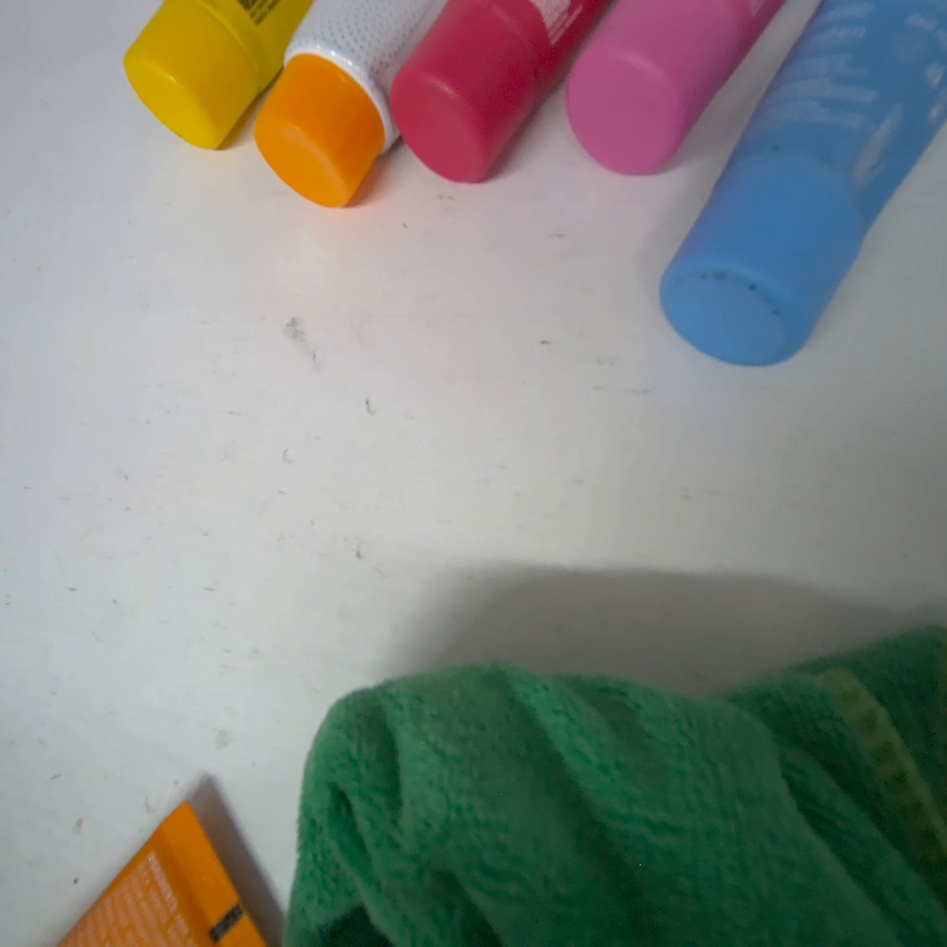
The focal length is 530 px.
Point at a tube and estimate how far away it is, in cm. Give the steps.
Position in the image: (881, 67)
Endpoints: (758, 108), (891, 194)
Span in the image = √((891 − 758)² + (194 − 108)²) = 158 px
Actual span ≈ 2.8 cm
Depth = focal length × actual span ÷ span in the image = 530 × 2.8 ÷ 158 = 9.4 cm
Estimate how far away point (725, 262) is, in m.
0.091
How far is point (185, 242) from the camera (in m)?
0.148
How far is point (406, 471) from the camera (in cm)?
11.7
